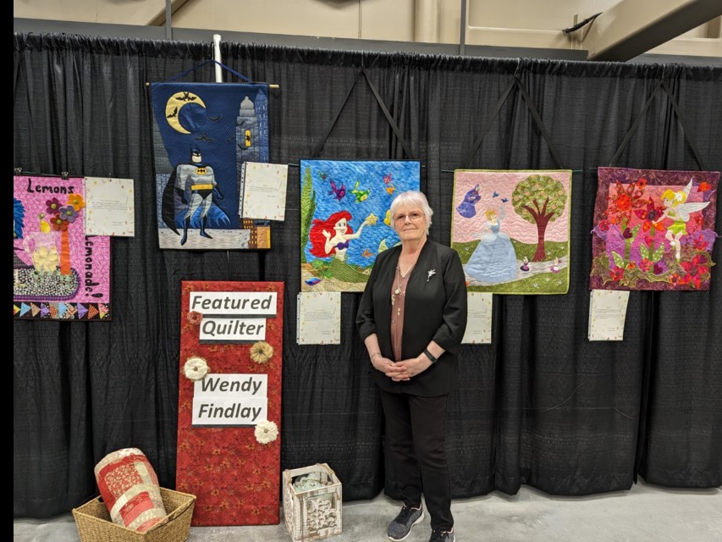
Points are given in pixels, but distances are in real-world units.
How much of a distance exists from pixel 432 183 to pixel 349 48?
0.90 meters

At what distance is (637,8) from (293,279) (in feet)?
7.37

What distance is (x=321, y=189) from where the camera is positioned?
250 cm

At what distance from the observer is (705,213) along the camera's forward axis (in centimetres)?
264

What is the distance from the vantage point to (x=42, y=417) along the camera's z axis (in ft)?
8.03

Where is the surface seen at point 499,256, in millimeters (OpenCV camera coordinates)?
(753, -80, 2571)

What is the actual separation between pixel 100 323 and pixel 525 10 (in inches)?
118

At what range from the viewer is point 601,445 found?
2680 millimetres

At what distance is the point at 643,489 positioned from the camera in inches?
108

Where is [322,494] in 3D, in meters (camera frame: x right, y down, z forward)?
(-0.18, 1.06, 2.28)

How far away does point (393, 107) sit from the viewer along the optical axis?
8.34ft

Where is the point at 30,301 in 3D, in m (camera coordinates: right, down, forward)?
(-1.64, 0.15, 2.41)

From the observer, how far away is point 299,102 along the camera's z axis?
8.17 ft

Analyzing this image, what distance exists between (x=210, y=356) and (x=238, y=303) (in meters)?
0.30

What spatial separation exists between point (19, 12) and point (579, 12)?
3181 millimetres

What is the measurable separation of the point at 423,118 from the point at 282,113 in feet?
2.45

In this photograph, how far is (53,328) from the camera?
2.43m

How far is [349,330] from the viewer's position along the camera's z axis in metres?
2.56
